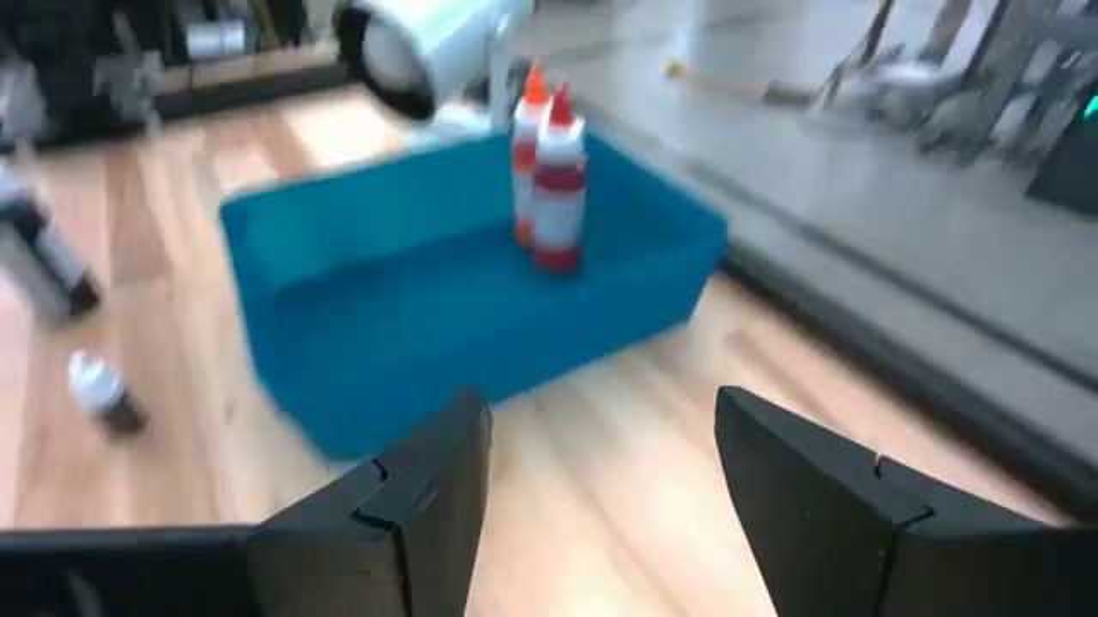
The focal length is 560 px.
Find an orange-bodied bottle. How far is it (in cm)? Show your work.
Position in the image: (536, 96)
Opposite edges: (516, 239), (536, 64)
Apparent span = √((536 - 516)² + (239 - 64)²) = 176 px
Actual span ≈ 12.1 cm
Distance = focal length · actual span / apparent span = 560 · 12.1 / 176 = 38.5 cm
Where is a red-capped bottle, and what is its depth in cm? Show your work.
Position in the image: (561, 156)
Opposite edges: (560, 89), (560, 271)
Apparent span = 271 - 89 = 182 px
Actual span ≈ 11.9 cm
Distance = focal length · actual span / apparent span = 560 · 11.9 / 182 = 36.6 cm
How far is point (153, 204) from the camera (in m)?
0.46
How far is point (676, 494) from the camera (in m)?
0.26
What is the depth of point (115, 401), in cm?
26.8
